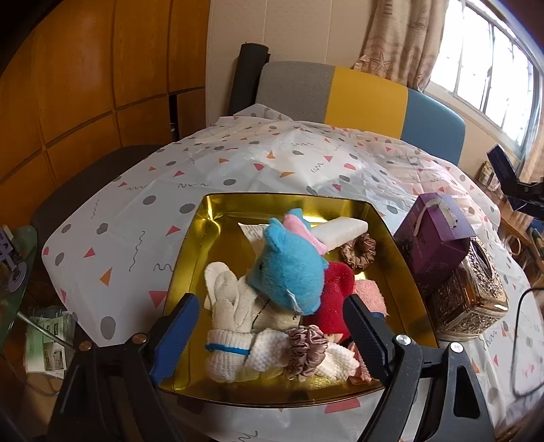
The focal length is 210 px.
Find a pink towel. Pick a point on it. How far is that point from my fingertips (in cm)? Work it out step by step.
Where the fingertips would meet: pixel (269, 292), depth: about 13.1 cm
Pink towel: pixel (291, 223), depth: about 24.1 cm
Ahead = object depth - fingertip depth = 24.1 - 13.1 = 11.0 cm
Right of the fingertips: about 2.5 cm
Down from the fingertips: about -5.2 cm
Distance = sqrt(ahead^2 + right^2 + down^2) = sqrt(11.0^2 + 2.5^2 + (-5.2)^2) = 12.4 cm
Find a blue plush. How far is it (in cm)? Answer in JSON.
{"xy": [288, 270], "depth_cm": 16.3}
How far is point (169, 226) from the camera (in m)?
0.333
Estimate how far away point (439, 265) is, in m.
0.196
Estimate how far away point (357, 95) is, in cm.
76.4
